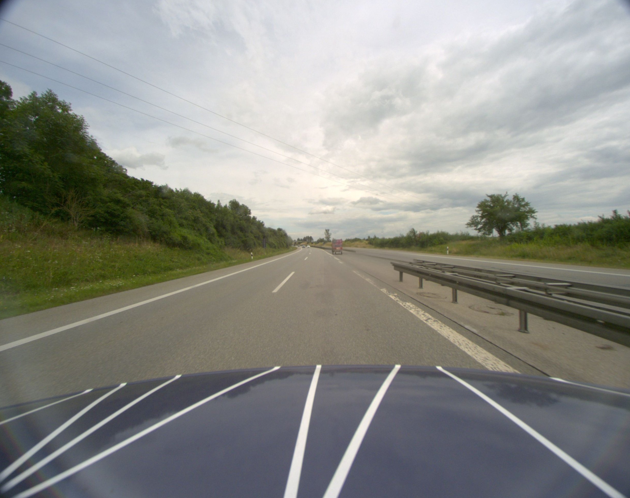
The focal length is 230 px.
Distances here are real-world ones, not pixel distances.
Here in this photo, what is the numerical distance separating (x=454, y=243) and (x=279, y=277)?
3673 cm

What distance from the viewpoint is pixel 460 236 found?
41030mm

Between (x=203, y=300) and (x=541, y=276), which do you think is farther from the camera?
(x=541, y=276)

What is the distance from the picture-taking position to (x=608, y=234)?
17.3m

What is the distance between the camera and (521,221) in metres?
27.9

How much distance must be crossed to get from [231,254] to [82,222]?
17.9 m

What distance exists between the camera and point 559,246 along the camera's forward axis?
67.1 feet

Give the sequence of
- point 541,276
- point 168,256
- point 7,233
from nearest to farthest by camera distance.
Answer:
1. point 541,276
2. point 7,233
3. point 168,256

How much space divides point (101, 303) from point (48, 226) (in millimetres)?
10853

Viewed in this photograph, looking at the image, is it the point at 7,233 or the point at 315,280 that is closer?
the point at 315,280

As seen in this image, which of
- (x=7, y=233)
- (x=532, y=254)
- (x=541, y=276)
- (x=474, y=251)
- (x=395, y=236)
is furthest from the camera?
(x=395, y=236)

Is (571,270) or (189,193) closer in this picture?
(571,270)

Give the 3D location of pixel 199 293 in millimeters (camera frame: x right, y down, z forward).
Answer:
(-4331, 1681, 8828)

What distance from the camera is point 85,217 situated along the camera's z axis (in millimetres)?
15933

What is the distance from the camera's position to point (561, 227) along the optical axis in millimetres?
22396

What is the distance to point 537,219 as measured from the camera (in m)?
28.4

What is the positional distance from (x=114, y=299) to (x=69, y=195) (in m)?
12.9

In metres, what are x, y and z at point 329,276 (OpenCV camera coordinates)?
(0.77, 1.44, 12.09)

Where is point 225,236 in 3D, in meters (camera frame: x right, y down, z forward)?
(-13.02, -1.78, 34.34)

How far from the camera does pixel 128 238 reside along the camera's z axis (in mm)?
19130

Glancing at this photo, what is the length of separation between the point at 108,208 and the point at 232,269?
9.51m

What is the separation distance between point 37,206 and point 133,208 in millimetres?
7760

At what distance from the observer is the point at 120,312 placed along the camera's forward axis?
6.58 meters
